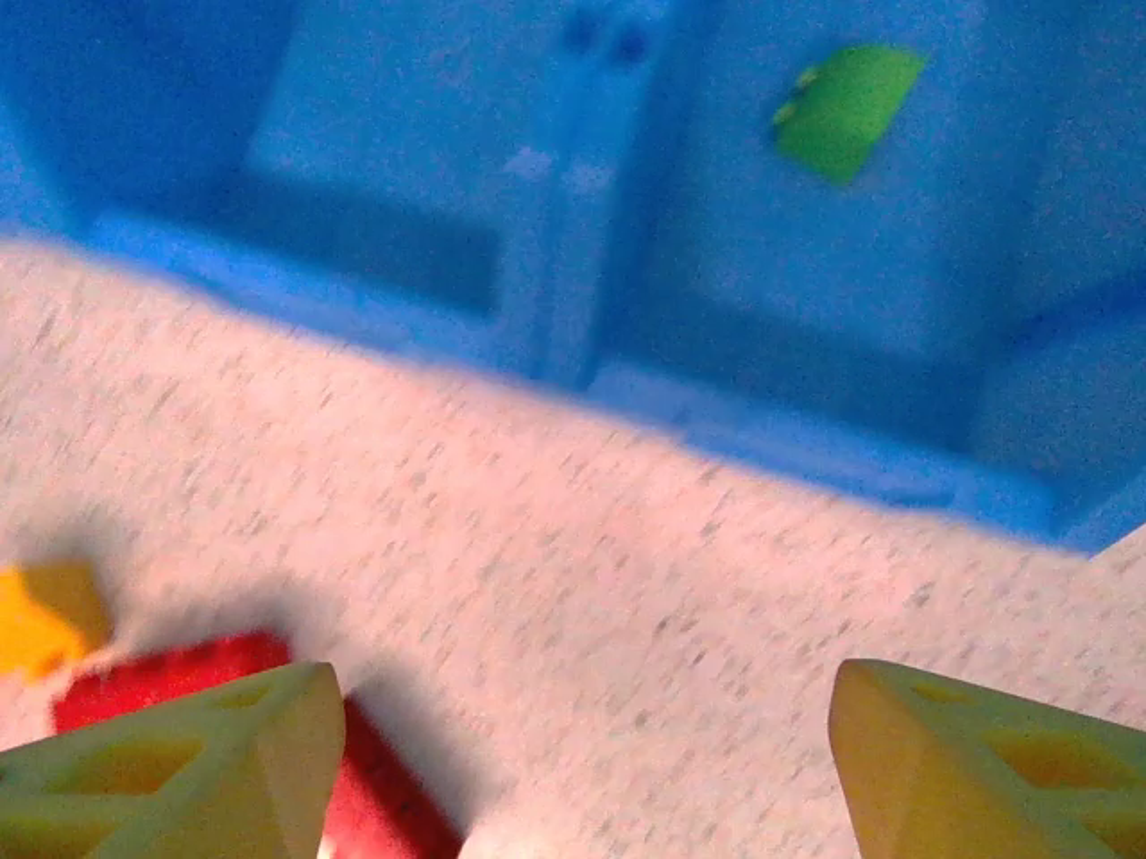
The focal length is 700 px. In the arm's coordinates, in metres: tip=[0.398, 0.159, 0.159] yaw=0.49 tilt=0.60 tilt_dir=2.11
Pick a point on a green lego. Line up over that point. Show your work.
Green lego: at (846, 106)
Going straight down, the gripper lands at: (599, 597)
Gap right in the image ≈ 0.083 m
Gap up in the image ≈ 0.160 m
Image right, in the arm's axes = (cos(yaw), sin(yaw)) = (cos(0.49), sin(0.49)) = (0.882, 0.471)
Image up, in the arm's axes = (-sin(yaw), cos(yaw)) = (-0.471, 0.882)
Move = gap right * image right + gap up * image up = 0.083 * (0.882, 0.471) + 0.160 * (-0.471, 0.882) = (-0.002, 0.180) m
Goal = tip + move = (0.398, 0.159) + (-0.002, 0.180) = (0.396, 0.339) m
Length of the move = sqrt((-0.002)^2 + 0.180^2) = 0.180 m
Lined up before moving (within 0.02 m)? 0.180 >= 0.02, so no
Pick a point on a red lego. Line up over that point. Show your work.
Red lego: at (380, 813)
Going straight down, the gripper lands at: (599, 597)
Gap right in the image ≈ -0.065 m
Gap up in the image ≈ -0.060 m
Image right, in the arm's axes = (cos(yaw), sin(yaw)) = (cos(0.49), sin(0.49)) = (0.882, 0.471)
Image up, in the arm's axes = (-sin(yaw), cos(yaw)) = (-0.471, 0.882)
Move = gap right * image right + gap up * image up = -0.065 * (0.882, 0.471) + (-0.060) * (-0.471, 0.882) = (-0.029, -0.084) m
Goal = tip + move = (0.398, 0.159) + (-0.029, -0.084) = (0.369, 0.075) m
Length of the move = sqrt((-0.029)^2 + (-0.084)^2) = 0.089 m
Lined up before moving (within 0.02 m)? 0.089 >= 0.02, so no
